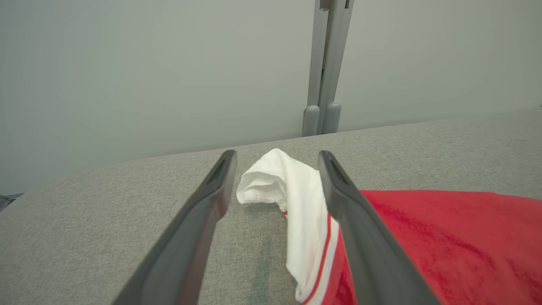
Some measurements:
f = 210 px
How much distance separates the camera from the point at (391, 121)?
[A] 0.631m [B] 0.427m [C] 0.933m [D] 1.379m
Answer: [A]
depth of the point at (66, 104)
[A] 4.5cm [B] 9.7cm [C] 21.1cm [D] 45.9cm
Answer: [D]
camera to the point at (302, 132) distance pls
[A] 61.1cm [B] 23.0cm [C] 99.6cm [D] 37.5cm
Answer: [A]
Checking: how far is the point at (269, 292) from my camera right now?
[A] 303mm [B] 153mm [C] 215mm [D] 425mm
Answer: [B]
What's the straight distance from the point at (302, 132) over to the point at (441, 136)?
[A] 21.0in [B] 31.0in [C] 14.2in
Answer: [C]
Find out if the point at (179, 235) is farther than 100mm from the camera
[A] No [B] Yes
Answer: [A]
